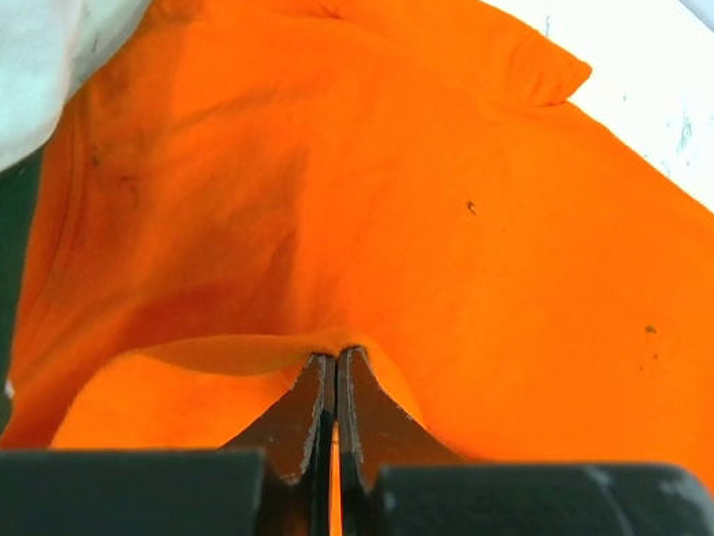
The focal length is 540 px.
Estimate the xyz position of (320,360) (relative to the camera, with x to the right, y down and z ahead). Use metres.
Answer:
(-0.009, 0.022, 0.129)

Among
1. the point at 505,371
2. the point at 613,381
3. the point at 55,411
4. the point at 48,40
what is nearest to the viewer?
the point at 48,40

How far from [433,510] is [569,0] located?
39.9cm

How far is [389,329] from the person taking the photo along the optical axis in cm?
29.9

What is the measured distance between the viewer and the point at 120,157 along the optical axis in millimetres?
233

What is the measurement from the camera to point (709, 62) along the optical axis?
0.422m

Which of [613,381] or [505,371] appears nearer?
[505,371]

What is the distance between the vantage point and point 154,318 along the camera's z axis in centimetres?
24.4

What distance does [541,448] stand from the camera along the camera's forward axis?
1.157ft

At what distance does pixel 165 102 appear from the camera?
242 millimetres

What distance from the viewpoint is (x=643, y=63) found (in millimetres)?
389

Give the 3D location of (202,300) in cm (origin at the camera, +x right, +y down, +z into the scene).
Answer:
(-7.4, 1.5, 25.4)

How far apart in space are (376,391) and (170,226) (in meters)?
0.171

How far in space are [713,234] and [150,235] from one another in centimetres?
41.7

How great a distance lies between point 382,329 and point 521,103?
16.0cm

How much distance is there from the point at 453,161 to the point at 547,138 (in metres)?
0.074

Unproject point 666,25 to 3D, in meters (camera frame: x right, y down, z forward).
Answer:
(0.224, -0.175, 0.399)

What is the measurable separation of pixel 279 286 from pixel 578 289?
0.211 m

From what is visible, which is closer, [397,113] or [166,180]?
[166,180]

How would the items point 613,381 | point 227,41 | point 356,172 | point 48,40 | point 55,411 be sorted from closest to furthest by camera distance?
point 48,40 < point 55,411 < point 227,41 < point 356,172 < point 613,381

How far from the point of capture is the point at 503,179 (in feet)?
1.093

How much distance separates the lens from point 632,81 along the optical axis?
38.5 centimetres

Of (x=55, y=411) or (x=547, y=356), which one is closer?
(x=55, y=411)
